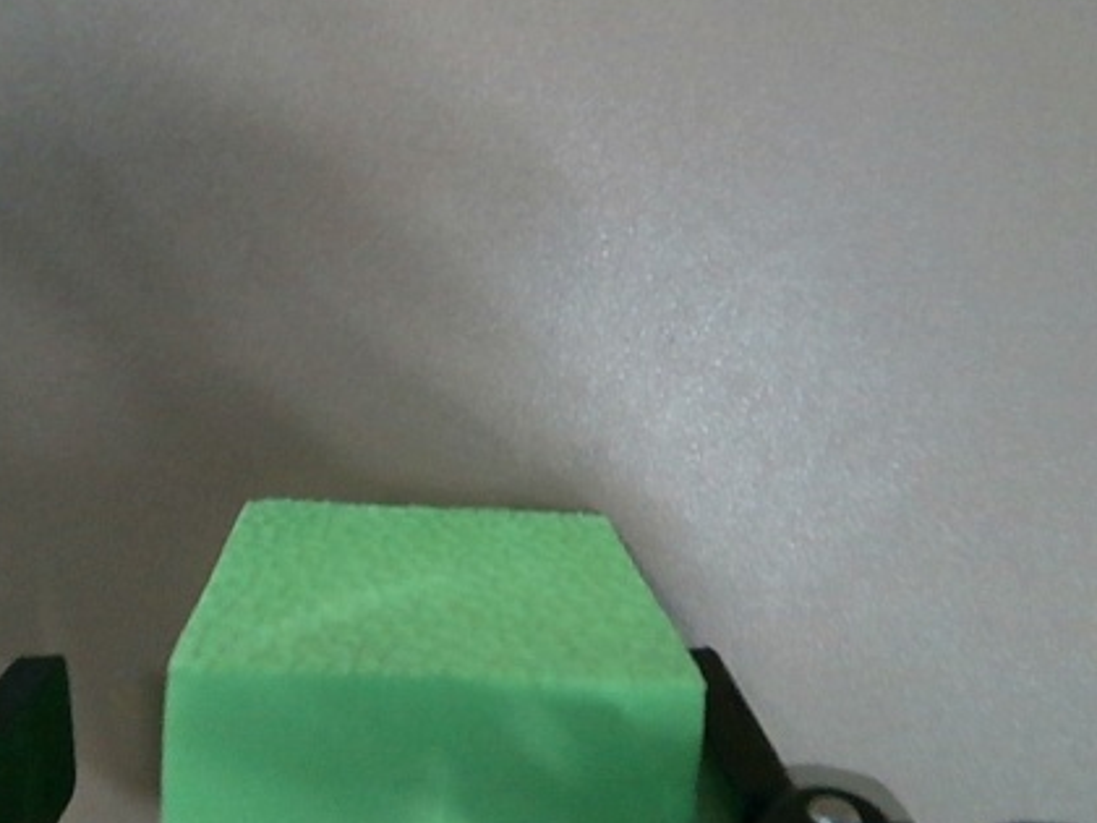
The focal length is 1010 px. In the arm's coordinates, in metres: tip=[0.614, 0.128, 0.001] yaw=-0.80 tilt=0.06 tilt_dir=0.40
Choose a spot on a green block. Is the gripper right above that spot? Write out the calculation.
Green block: pixel (427, 727)
Spot straight below the gripper: (370, 664)
Error right in the picture ≈ 0.009 m
Error up in the picture ≈ 0.016 m (measured in the arm's xy plane; from this camera angle, the point appears below the landing spot)
Picture right, in the arm's axes = (cos(yaw), sin(yaw)) = (cos(-0.80), sin(-0.80)) = (0.697, -0.717)
Picture up, in the arm's axes = (-sin(yaw), cos(yaw)) = (0.717, 0.697)
Move = error right × picture right + error up × picture up = 0.009 × (0.697, -0.717) + 0.016 × (0.717, 0.697) = (0.018, 0.005) m
Target = tip + move = (0.614, 0.128) + (0.018, 0.005) = (0.632, 0.133) m
Length of the move = √(0.018² + 0.005²) = 0.019 m
Lined up (within 0.02 m)? 0.019 < 0.02, so yes
